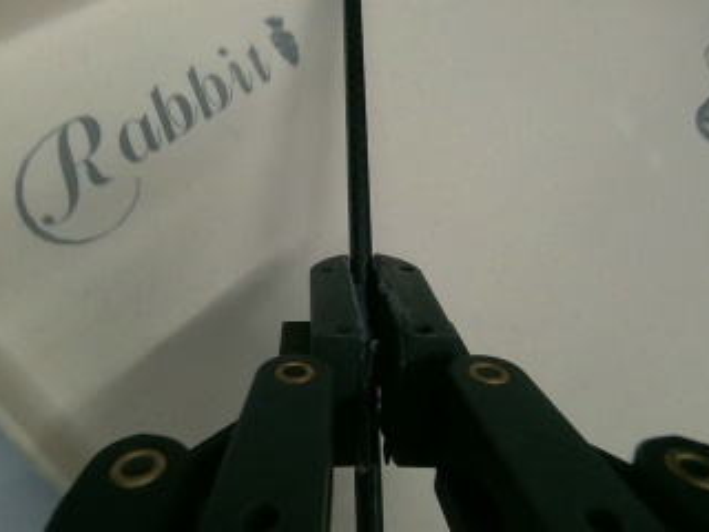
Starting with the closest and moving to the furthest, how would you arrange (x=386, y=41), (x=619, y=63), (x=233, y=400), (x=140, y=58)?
(x=233, y=400)
(x=140, y=58)
(x=386, y=41)
(x=619, y=63)

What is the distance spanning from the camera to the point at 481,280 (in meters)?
0.155

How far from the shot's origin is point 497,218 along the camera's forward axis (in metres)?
0.166

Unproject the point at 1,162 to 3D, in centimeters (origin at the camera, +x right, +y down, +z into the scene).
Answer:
(-9.3, -2.7, 11.9)

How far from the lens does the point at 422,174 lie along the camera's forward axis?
162 mm

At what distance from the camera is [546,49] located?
20.6 cm

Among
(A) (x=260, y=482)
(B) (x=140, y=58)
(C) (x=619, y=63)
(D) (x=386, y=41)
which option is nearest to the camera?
(A) (x=260, y=482)

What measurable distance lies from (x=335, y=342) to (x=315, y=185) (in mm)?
80

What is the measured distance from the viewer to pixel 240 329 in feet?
0.409

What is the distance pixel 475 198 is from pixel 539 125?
1.91 inches

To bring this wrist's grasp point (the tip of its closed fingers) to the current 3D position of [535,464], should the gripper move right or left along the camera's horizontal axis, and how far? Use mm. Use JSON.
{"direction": "right", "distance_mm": 19}

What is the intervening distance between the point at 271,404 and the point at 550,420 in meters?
0.037

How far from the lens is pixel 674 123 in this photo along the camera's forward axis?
0.708ft

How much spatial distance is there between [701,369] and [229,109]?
0.589 feet

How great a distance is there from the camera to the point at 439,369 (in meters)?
0.078

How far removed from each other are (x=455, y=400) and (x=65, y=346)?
9.2 centimetres

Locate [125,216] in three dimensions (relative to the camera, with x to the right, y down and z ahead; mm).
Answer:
(-62, -13, 125)

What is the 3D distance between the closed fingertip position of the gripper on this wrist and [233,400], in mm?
41

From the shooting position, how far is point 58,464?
97mm

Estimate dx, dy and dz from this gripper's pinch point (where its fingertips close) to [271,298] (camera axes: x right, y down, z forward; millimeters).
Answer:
(-24, 1, 17)

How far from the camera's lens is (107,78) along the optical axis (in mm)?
137

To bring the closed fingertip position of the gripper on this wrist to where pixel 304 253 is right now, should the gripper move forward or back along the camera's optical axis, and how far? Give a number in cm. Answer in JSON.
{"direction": "forward", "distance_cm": 2.4}

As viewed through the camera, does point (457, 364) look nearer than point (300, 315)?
Yes

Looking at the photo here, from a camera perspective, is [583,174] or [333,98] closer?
[333,98]

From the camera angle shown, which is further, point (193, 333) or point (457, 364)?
point (193, 333)

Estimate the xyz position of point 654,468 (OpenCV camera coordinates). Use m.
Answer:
(0.036, 0.024, 0.060)

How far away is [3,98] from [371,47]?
0.388ft
